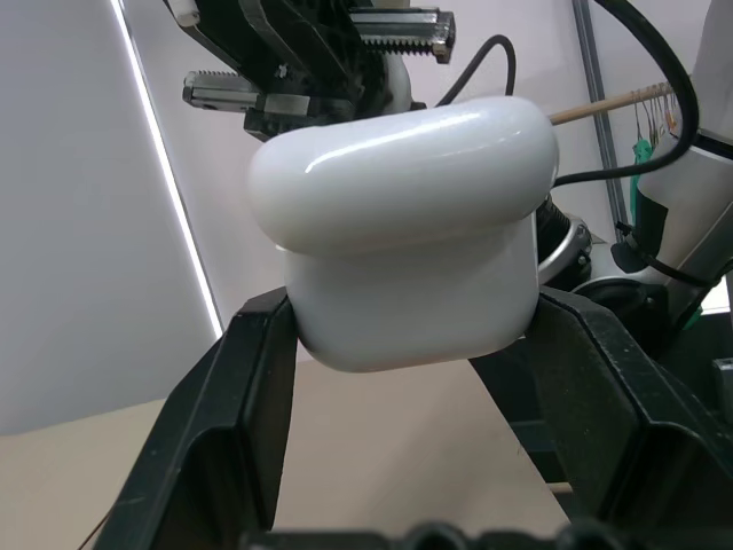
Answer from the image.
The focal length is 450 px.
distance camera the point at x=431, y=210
Looks like 7.1 cm.
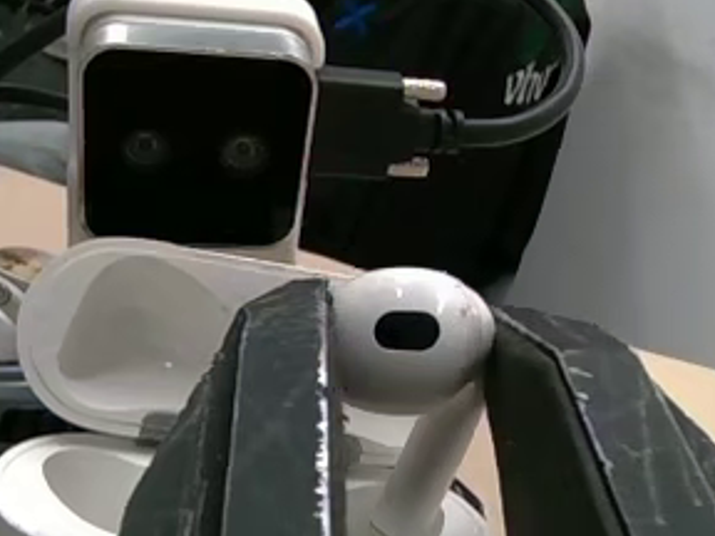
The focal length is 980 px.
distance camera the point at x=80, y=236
Looks like 18.4 cm.
